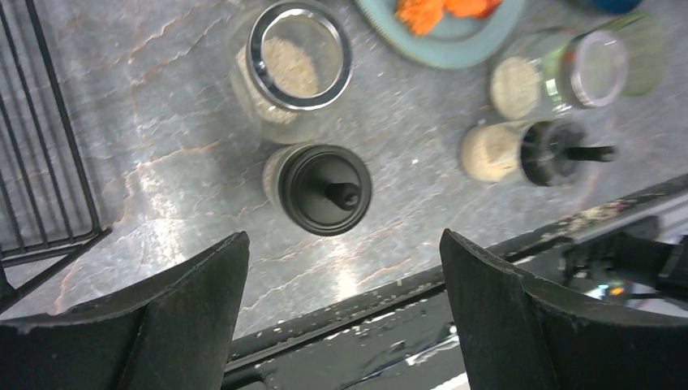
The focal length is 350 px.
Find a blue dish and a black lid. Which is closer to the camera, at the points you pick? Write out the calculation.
Blue dish: at (462, 41), depth ≈ 36.4 cm
Black lid: at (325, 184), depth ≈ 22.3 cm
Compare the depths: 22.3 < 36.4
Closer: black lid
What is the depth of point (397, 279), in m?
0.39
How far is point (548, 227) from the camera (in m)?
0.47
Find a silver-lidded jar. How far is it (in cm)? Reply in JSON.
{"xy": [290, 46], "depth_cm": 30.8}
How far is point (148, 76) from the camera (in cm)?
28.0
